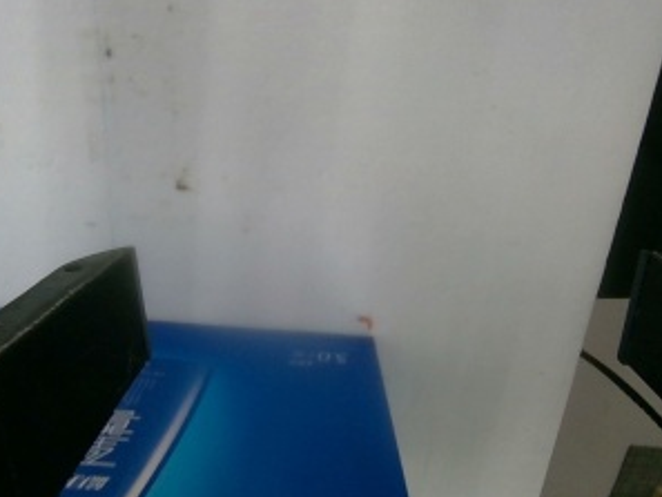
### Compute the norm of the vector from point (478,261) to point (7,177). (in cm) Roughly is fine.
27 cm

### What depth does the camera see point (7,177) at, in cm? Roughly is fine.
27 cm

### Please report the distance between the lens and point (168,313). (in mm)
294 mm

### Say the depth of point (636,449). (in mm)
1235 mm

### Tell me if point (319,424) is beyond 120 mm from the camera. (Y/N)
Y

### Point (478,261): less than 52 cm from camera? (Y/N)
Y

